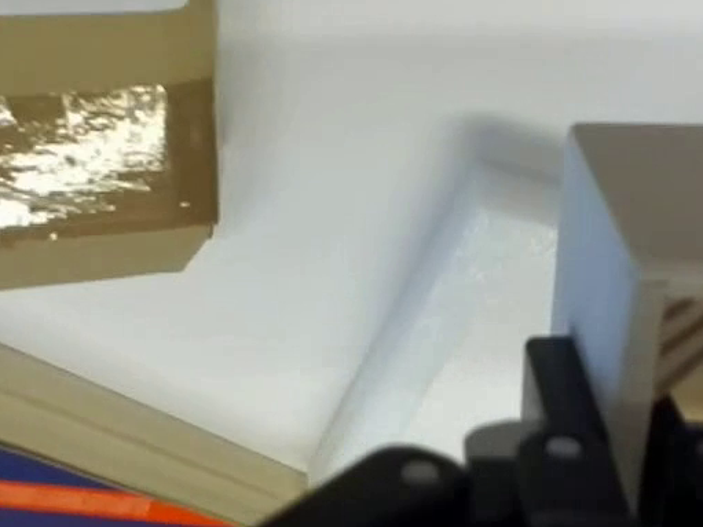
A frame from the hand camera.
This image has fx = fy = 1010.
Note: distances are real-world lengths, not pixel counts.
direct distance pixel (413, 291)–pixel (275, 391): 3.9 in.
nearest pick (pixel (475, 28), pixel (81, 468)): Pixel (475, 28).
Euclidean pixel (260, 456)–pixel (475, 28): 10.5 in.
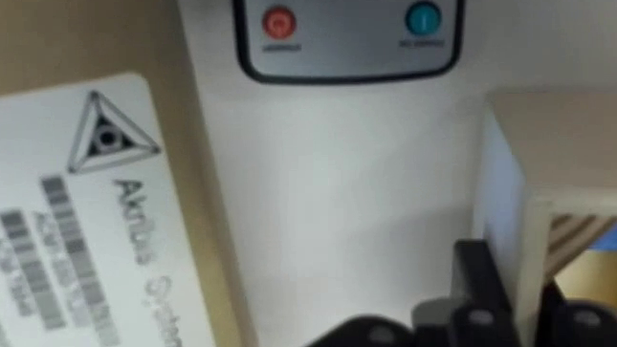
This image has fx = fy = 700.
direct distance pixel (7, 59)–pixel (61, 196): 1.0 in.
nearest pick (pixel (496, 235), pixel (414, 196)): Pixel (496, 235).
Euclidean pixel (414, 196)–pixel (26, 342): 4.3 in.
